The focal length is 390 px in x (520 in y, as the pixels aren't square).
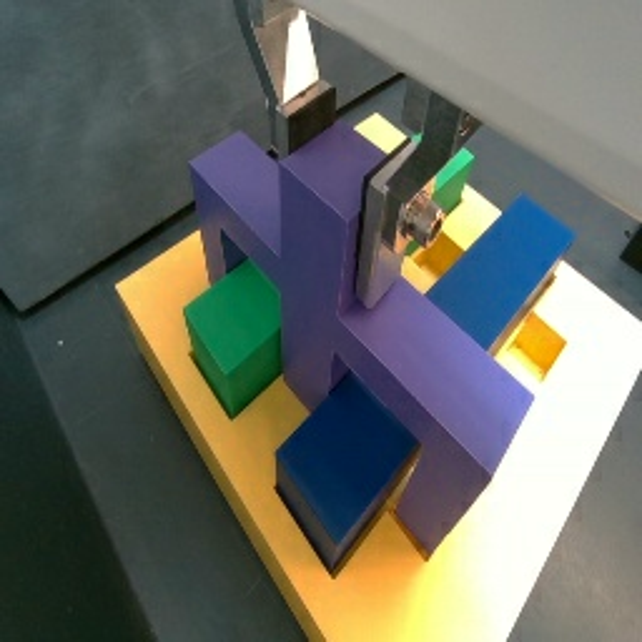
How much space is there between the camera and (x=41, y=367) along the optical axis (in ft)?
0.867

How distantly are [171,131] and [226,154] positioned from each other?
17.2cm

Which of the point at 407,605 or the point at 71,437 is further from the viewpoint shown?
the point at 71,437

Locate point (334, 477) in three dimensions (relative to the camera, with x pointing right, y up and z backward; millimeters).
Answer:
(8, -45, -154)

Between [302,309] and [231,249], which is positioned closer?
[302,309]

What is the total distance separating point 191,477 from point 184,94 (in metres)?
0.238

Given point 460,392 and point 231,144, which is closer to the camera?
point 460,392

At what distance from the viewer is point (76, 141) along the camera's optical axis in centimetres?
29.0

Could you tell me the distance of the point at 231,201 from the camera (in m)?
0.169

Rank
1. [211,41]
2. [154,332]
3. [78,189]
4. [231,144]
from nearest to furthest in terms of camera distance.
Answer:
[231,144] < [154,332] < [78,189] < [211,41]

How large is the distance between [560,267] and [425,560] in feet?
0.581

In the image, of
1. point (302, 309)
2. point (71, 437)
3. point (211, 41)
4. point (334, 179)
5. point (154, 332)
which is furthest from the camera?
point (211, 41)

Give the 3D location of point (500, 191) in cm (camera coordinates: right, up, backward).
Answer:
(18.1, 9.6, -37.8)

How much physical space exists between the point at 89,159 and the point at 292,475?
0.836 ft

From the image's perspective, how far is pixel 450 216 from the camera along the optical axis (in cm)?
27.3

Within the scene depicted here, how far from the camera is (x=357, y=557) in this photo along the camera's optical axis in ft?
0.548

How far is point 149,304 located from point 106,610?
117mm

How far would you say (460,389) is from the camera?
13.0 cm

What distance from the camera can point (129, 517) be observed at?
0.726 feet

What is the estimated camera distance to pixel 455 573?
0.543 ft

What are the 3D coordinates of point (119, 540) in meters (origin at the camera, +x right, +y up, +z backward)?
(-0.108, -0.090, -0.216)

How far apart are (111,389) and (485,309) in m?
0.232

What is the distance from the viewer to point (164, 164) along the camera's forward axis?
1.065 ft
